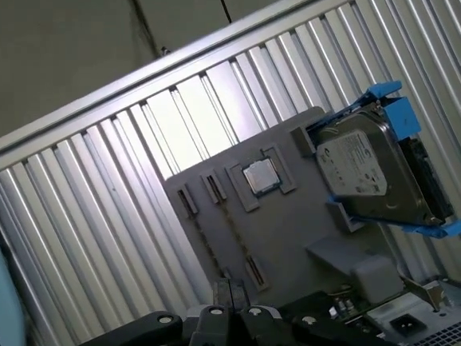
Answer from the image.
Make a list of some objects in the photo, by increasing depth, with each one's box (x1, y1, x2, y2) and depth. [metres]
- hard disk drive: [313, 101, 452, 226]; 0.259 m
- cpu processor chip: [242, 158, 281, 196]; 0.357 m

